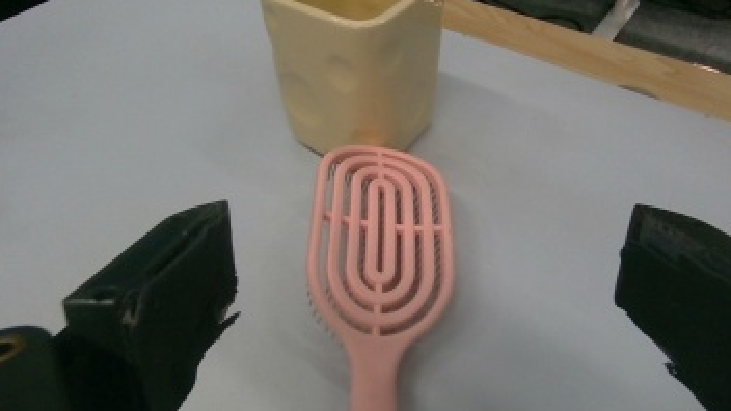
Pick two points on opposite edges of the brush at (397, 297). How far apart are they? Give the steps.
Real span ≈ 6.3 cm
Edge pixels: (312, 297), (449, 297)
Span in the image = 449 - 312 = 137 px
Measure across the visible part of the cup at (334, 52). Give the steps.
Real span ≈ 9.8 cm
Edge pixels: (273, 52), (439, 52)
Span in the image = 439 - 273 = 166 px
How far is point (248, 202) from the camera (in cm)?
28.8
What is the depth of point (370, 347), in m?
0.20
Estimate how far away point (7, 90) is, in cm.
37.2
